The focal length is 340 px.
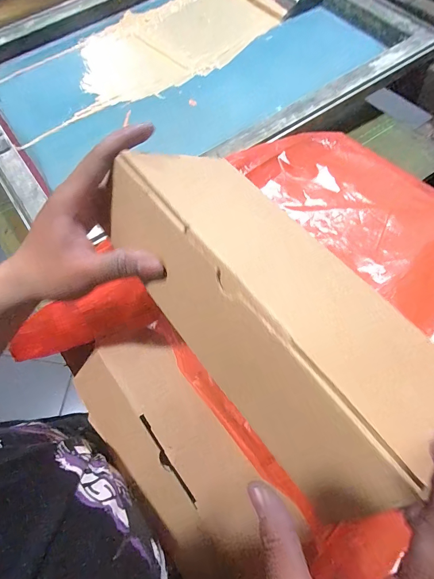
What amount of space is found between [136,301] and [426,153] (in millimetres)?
491

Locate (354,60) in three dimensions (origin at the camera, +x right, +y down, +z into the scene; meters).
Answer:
(0.212, -0.357, 0.557)

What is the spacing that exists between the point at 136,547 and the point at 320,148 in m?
0.430

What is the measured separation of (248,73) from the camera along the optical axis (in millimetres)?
550

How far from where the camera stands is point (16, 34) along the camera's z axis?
1.757 feet

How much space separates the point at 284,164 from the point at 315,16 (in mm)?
406

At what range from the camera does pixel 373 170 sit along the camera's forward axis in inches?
16.24

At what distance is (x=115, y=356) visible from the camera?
0.293m

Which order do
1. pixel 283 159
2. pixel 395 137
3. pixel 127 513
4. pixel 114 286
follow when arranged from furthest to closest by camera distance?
pixel 395 137, pixel 283 159, pixel 114 286, pixel 127 513

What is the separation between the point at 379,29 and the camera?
0.579 meters

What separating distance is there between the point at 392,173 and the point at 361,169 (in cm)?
3.7

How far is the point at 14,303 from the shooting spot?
0.706 ft

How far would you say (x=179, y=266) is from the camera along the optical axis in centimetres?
19.2

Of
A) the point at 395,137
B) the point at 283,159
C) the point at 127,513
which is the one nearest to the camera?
the point at 127,513

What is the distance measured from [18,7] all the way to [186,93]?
1.303 ft

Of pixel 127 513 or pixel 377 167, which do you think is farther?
pixel 377 167

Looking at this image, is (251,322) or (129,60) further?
(129,60)

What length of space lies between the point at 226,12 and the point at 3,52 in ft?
1.281

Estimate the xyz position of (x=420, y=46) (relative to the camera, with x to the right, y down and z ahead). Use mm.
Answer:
(298, -360, 540)

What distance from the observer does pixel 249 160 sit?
1.255 feet

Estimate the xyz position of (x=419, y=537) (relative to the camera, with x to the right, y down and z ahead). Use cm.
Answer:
(7.6, 9.4, 13.6)

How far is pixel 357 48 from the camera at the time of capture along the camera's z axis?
0.569 metres

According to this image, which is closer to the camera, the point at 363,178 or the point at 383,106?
the point at 363,178
